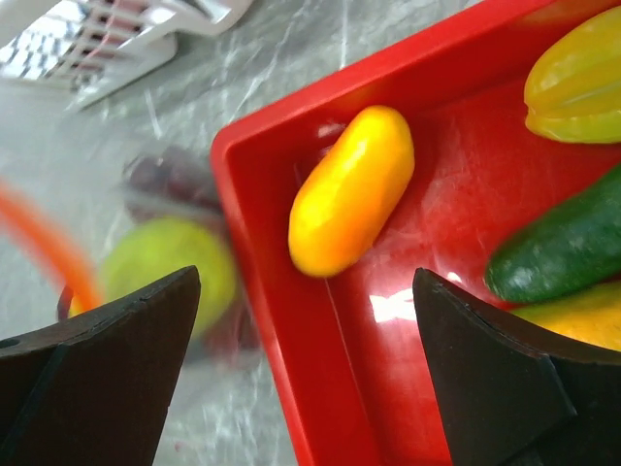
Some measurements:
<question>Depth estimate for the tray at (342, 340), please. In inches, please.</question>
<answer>11.7 in</answer>
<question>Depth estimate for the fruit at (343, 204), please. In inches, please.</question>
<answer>8.7 in</answer>
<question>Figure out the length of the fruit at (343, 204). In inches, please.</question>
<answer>4.5 in</answer>
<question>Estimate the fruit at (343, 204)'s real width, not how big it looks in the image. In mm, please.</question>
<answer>53 mm</answer>
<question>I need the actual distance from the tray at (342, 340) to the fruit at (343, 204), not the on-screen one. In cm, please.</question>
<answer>12.5 cm</answer>
